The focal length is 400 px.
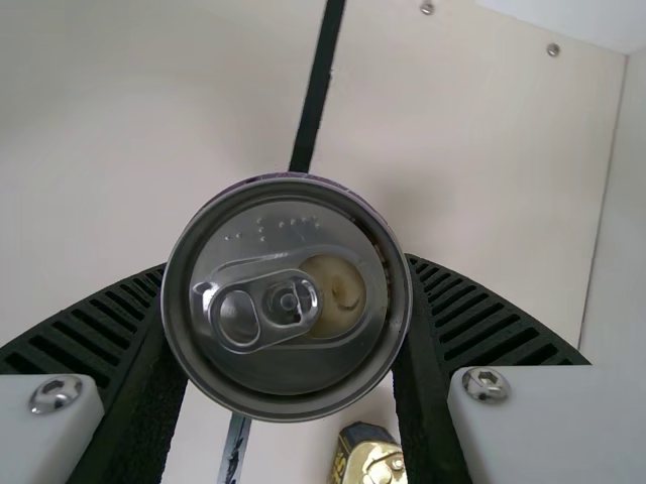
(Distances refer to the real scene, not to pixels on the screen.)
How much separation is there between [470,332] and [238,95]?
1.080 ft

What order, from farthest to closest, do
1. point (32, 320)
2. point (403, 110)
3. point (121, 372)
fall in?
point (403, 110), point (32, 320), point (121, 372)

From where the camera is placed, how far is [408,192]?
0.374 meters

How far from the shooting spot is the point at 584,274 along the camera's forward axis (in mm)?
399

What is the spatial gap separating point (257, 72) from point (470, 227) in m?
0.247

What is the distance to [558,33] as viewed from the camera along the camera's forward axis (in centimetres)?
40.7

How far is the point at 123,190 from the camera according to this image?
13.26 inches

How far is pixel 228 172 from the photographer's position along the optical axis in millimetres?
350

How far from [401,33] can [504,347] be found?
14.87 inches

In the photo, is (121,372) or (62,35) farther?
(62,35)

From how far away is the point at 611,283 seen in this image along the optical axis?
0.380m

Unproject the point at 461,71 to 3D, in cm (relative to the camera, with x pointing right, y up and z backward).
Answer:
(13.6, 16.8, -38.9)

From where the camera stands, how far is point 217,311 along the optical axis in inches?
3.38

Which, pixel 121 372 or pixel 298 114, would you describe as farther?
pixel 298 114

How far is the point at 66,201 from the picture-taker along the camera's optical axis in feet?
1.081

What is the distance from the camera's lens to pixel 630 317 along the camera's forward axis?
0.354 m

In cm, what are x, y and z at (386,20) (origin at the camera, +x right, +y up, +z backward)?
(6.0, 21.3, -38.0)

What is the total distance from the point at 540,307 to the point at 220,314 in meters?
0.388

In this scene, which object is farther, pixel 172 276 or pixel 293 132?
pixel 293 132

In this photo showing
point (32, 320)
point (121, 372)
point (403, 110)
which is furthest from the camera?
point (403, 110)

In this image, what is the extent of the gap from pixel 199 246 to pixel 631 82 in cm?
49.9

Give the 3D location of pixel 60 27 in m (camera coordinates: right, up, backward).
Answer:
(-0.226, 0.183, -0.336)

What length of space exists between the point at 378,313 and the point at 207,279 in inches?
1.53
